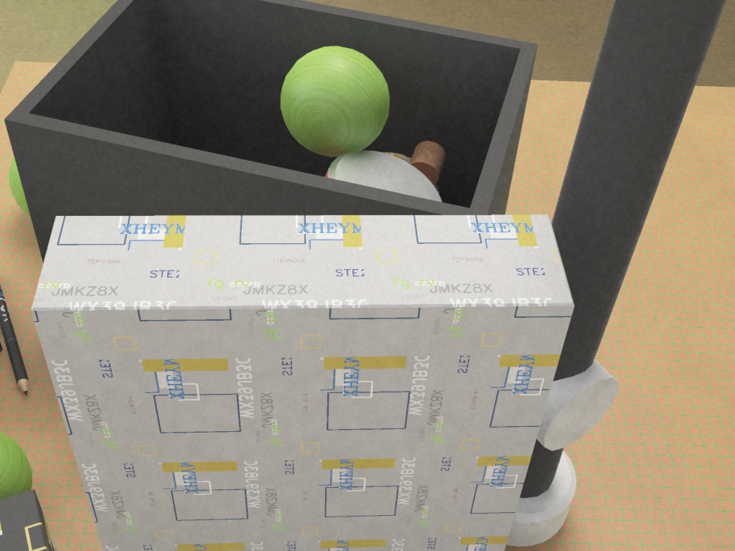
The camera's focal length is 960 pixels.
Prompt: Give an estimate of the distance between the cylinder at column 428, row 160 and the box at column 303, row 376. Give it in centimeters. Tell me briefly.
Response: Looks like 34.4 cm.

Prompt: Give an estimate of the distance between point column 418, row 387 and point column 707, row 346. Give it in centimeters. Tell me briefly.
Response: Looks like 38.8 cm.

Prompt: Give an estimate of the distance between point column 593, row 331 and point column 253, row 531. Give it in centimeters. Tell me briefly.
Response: Looks like 19.4 cm.

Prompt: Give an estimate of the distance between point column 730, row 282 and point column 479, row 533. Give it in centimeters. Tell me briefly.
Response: Looks like 38.0 cm.

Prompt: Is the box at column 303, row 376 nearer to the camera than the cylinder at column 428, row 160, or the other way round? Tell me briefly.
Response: The box is in front.

